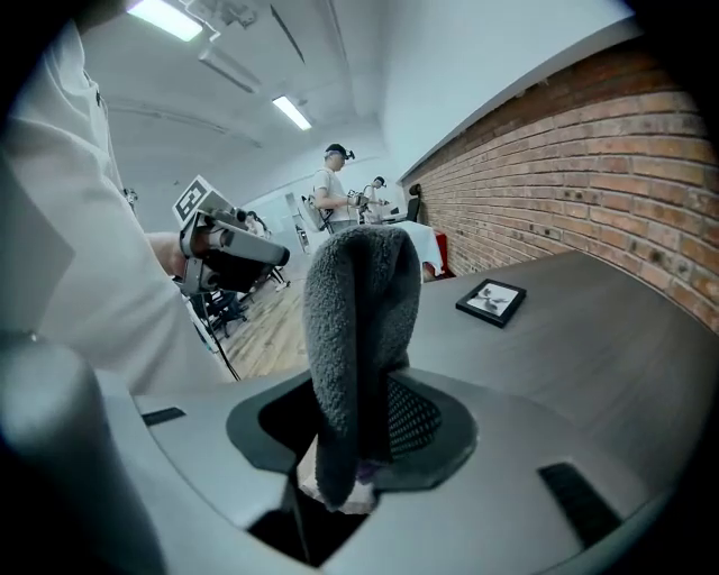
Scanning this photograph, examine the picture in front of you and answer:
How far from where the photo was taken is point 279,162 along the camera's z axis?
334.2 centimetres

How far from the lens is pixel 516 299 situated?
0.306m

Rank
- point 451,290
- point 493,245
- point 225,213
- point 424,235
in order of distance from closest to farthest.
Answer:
point 225,213
point 451,290
point 493,245
point 424,235

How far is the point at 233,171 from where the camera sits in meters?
3.283

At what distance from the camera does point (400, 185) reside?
11.306 feet

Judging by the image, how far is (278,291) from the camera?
3.227 meters

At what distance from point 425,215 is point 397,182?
143.1 centimetres

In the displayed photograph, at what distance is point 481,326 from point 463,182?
1.439m

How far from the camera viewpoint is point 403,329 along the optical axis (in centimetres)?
9.1

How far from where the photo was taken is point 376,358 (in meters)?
0.087

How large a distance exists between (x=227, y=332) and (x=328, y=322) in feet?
9.390

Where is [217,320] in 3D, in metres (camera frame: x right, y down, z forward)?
(-2.244, 0.574, 2.235)

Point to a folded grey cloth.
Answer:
[357, 304]

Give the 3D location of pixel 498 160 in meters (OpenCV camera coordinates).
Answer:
(0.827, -0.738, 0.699)

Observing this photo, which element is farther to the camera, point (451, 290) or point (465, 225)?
point (465, 225)

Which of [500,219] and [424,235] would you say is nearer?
[500,219]

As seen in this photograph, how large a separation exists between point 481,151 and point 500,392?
4.483ft

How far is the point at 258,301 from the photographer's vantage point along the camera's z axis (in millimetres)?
2970
